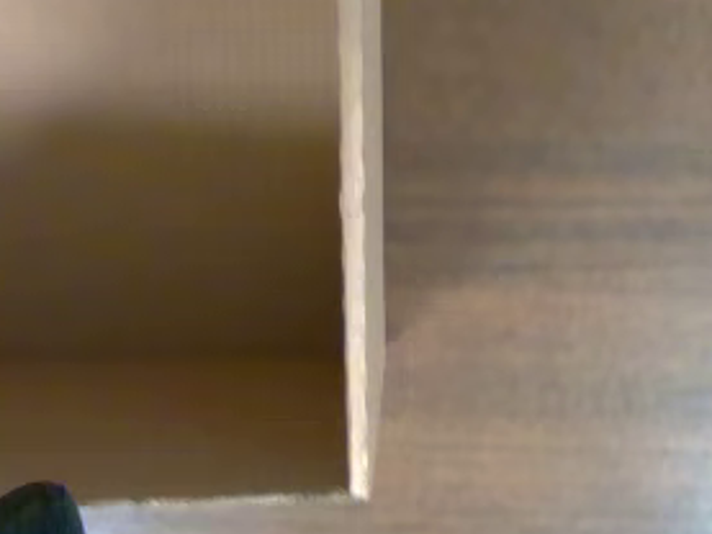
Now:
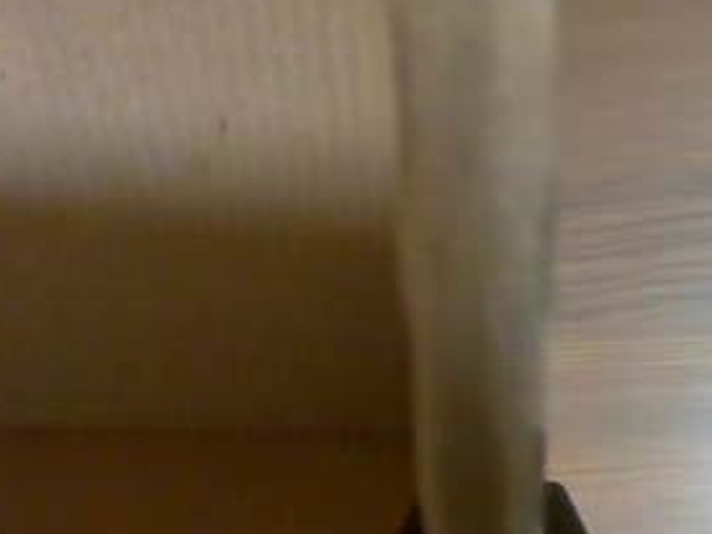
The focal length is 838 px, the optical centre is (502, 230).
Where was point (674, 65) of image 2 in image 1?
out of view
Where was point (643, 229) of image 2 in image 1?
out of view
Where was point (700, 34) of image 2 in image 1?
out of view
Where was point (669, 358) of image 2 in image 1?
out of view
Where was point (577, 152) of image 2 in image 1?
out of view
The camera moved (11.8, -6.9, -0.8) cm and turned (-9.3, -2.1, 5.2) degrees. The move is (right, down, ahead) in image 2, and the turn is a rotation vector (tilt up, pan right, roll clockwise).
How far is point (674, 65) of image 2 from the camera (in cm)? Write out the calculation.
Same point in image 1: out of view, so can't triangulate
Depth by eye: about 25.9 cm
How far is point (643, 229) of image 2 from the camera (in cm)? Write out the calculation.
Same point in image 1: out of view, so can't triangulate
Depth by eye: about 27.5 cm
